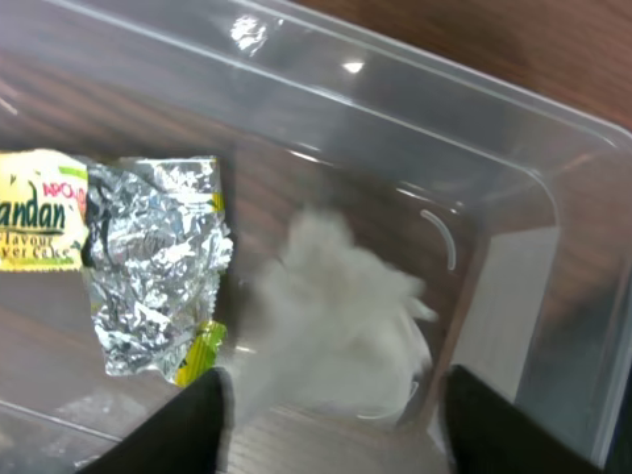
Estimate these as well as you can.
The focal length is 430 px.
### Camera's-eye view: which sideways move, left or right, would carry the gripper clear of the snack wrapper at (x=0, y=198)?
right

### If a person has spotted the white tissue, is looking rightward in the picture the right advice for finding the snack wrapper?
no

